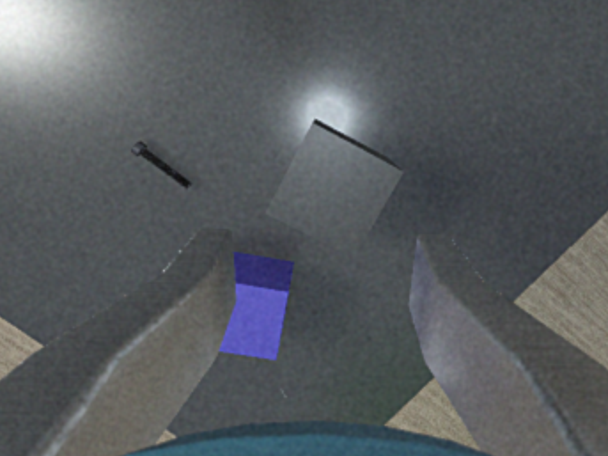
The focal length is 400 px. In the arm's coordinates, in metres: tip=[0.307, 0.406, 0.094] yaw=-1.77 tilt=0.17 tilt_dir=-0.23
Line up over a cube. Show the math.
Cube: pixel (334, 188)
Spot straight below the gripper: (324, 184)
Gap right in the picture ≈ 0.005 m
Gap up in the picture ≈ -0.003 m
Picture right, in the arm's axes = (cos(yaw), sin(yaw)) = (cos(-1.77), sin(-1.77)) = (-0.198, -0.980)
Picture up, in the arm's axes = (-sin(yaw), cos(yaw)) = (0.980, -0.198)
Move = gap right × picture right + gap up × picture up = 0.005 × (-0.198, -0.980) + (-0.003) × (0.980, -0.198) = (-0.004, -0.004) m
Target = tip + move = (0.307, 0.406) + (-0.004, -0.004) = (0.303, 0.402) m
Length of the move = √((-0.004)² + (-0.004)²) = 0.006 m
Lined up to begin with (within 0.02 m)? 0.006 < 0.02, so yes
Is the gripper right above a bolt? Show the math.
Bolt: pixel (160, 164)
Spot straight below the gripper: (324, 184)
Gap right in the picture ≈ -0.107 m
Gap up in the picture ≈ 0.000 m
Picture right, in the arm's axes = (cos(yaw), sin(yaw)) = (cos(-1.77), sin(-1.77)) = (-0.198, -0.980)
Picture up, in the arm's axes = (-sin(yaw), cos(yaw)) = (0.980, -0.198)
Move = gap right × picture right + gap up × picture up = -0.107 × (-0.198, -0.980) + 0.000 × (0.980, -0.198) = (0.021, 0.105) m
Target = tip + move = (0.307, 0.406) + (0.021, 0.105) = (0.328, 0.511) m
Length of the move = √(0.021² + 0.105²) = 0.107 m
Lined up (within 0.02 m)? 0.107 ≥ 0.02, so no
